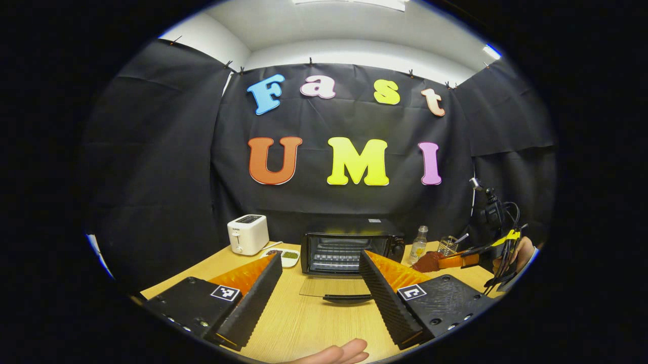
From the camera, how far is pixel x=453, y=234?

0.75 meters.

For this image, determine the depth of pixel x=234, y=100.

0.76 meters.

Give the depth of pixel x=236, y=168 relative to the camera.

0.78 meters.

How far apart are pixel x=453, y=234 and pixel x=234, y=100 in real space, point to point?

1.69 meters.

What's the z-distance of pixel x=412, y=142 from the camera?

0.82 meters.

